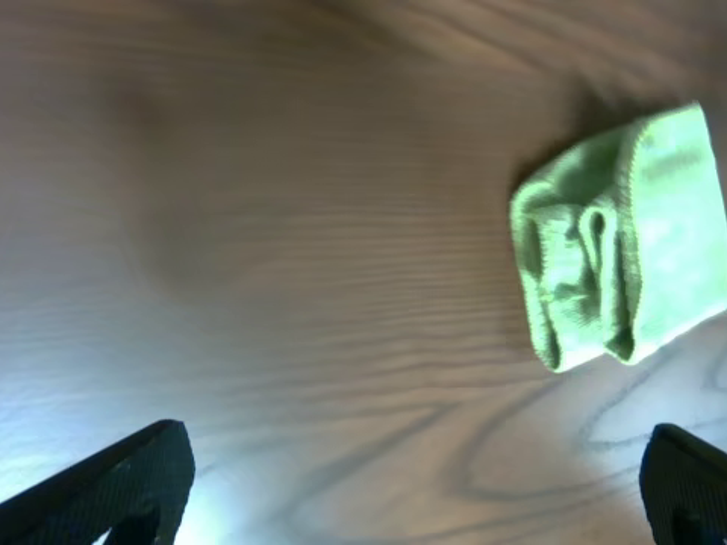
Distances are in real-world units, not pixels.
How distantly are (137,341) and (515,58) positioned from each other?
0.23 metres

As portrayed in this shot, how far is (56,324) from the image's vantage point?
19.2 cm

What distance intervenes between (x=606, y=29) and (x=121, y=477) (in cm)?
33.0

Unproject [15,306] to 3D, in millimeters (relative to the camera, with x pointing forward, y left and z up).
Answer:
(187, 123, -12)

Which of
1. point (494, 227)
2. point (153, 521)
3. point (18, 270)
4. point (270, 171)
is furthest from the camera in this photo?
point (494, 227)

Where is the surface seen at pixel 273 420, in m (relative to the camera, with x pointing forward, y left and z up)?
(0.226, 0.040, -0.067)

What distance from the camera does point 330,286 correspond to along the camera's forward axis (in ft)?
0.76

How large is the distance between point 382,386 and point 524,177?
0.14 m

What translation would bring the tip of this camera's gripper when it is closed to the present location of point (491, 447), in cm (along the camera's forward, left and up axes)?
(18.1, -6.5, -6.7)

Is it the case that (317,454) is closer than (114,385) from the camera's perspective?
No

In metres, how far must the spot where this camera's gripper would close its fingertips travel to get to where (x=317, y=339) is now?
0.14

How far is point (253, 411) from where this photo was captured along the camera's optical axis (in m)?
0.22

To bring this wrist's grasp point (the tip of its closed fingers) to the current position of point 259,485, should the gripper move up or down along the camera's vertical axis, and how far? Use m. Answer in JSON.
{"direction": "down", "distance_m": 0.062}

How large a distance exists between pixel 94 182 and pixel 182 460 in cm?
13.5

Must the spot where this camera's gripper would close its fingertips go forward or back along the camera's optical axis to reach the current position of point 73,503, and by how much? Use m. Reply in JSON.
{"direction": "back", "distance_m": 0.026}

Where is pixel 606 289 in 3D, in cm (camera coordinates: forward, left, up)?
(25.2, -13.1, -0.9)

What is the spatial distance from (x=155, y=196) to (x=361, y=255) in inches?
3.55

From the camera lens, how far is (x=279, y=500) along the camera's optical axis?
0.23 meters

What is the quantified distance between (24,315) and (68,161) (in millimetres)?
58

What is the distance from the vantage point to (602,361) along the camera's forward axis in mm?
306

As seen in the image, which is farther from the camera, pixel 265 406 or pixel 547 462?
pixel 547 462

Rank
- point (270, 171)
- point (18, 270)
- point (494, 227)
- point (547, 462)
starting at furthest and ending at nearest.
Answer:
point (547, 462) > point (494, 227) > point (270, 171) > point (18, 270)

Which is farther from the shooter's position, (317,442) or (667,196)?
(667,196)

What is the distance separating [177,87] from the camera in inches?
7.88

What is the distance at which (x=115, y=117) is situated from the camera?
0.634ft

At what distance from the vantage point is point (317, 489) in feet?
0.78

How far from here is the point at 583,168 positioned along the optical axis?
0.27 m
